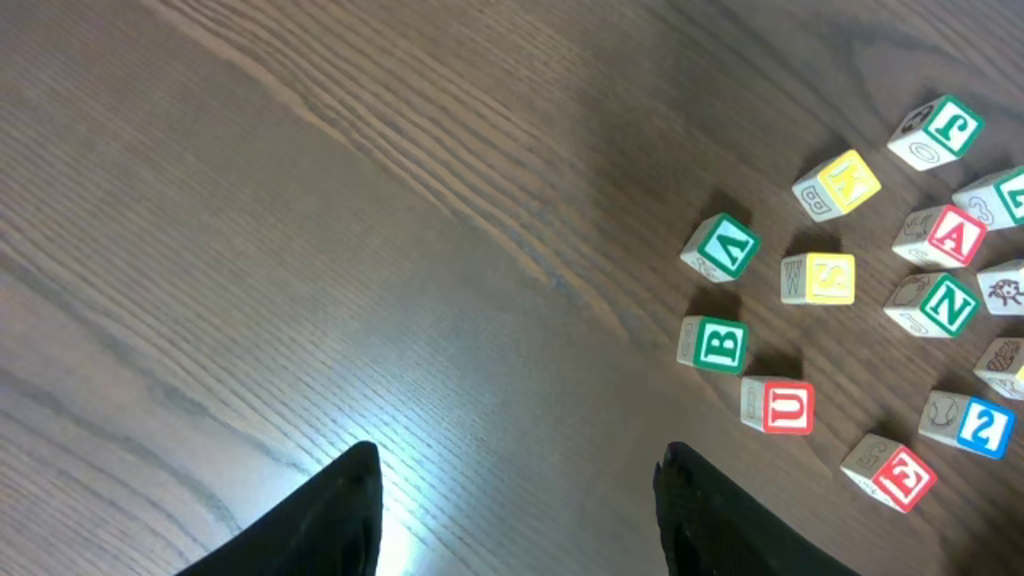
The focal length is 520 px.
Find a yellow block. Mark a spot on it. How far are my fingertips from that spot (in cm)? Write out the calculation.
Where the fingertips would meet: at (510, 473), depth: about 9.5 cm
Yellow block: at (848, 178), depth: about 31.3 cm
Forward = object depth - fingertip depth = 31.3 - 9.5 = 21.8 cm
Right of the fingertips: about 20.4 cm
Down from the fingertips: about -10.1 cm
Distance = sqrt(forward^2 + right^2 + down^2) = sqrt(21.8^2 + 20.4^2 + (-10.1)^2) = 31.5 cm
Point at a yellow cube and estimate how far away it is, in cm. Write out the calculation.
Location: (820, 274)
Edge pixels: (818, 253), (818, 303)
Size in pixels = 303 - 253 = 50 px
Real size: about 3.0 cm
Depth = focal length * real size / size in pixels = 520 * 3.0 / 50 = 31.2 cm
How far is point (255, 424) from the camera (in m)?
0.330
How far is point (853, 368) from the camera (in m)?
0.338
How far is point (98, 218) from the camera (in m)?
0.335
